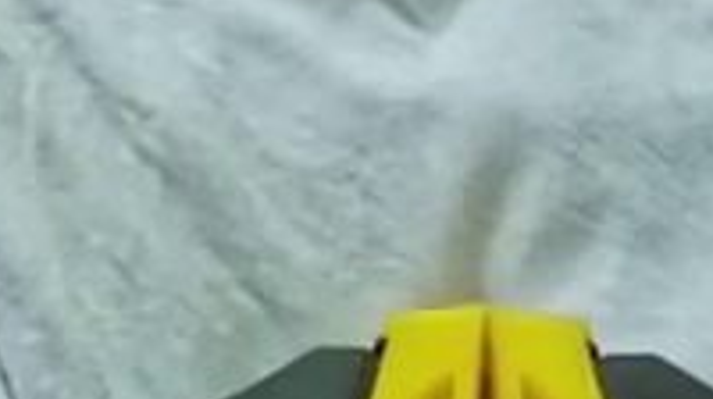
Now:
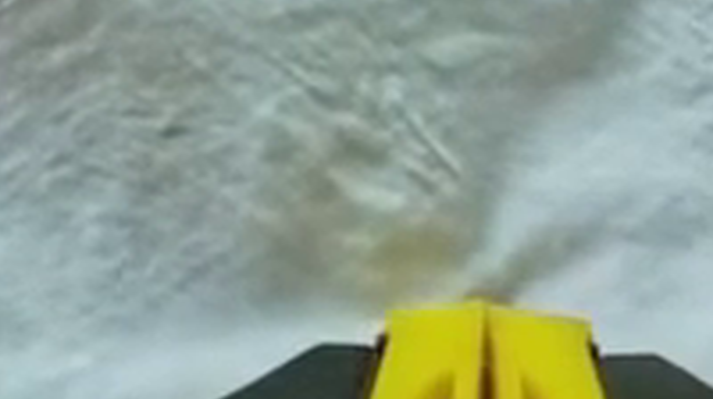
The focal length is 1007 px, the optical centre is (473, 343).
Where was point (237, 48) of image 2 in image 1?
out of view
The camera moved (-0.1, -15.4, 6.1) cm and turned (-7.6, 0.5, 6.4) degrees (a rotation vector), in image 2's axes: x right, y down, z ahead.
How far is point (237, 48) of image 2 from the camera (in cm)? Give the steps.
Same point in image 1: out of view, so can't triangulate
Depth by eye: about 19.6 cm
